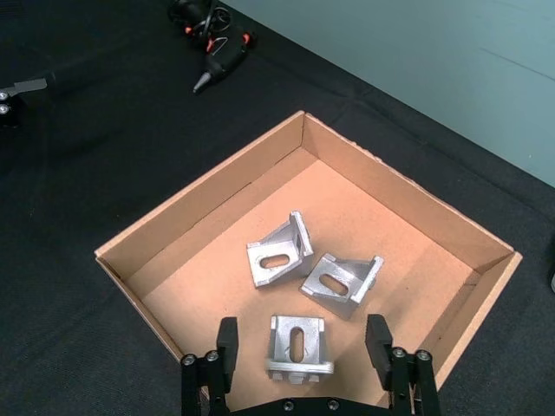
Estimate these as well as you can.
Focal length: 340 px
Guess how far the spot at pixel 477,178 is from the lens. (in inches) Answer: 12.4 in
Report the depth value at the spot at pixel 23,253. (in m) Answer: 0.260 m
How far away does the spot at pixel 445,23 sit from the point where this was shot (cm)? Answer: 54.7 cm
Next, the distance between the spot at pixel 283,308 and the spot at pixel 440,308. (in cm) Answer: 11.3 cm
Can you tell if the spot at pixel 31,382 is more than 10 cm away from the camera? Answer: Yep
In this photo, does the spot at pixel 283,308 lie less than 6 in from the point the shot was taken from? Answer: Nope
